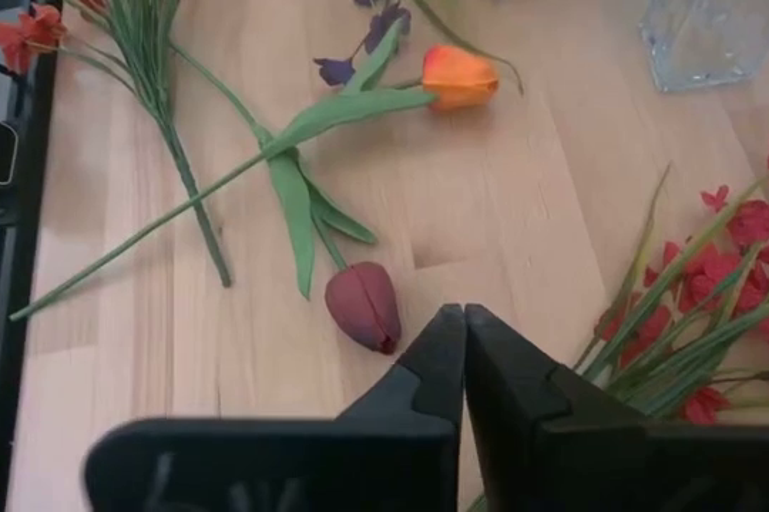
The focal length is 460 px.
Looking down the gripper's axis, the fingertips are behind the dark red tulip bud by 9.1 cm.
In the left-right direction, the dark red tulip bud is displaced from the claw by 3.4 cm to the left.
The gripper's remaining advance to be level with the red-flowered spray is 9.1 cm.
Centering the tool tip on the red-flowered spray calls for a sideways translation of 13.4 cm to the right.
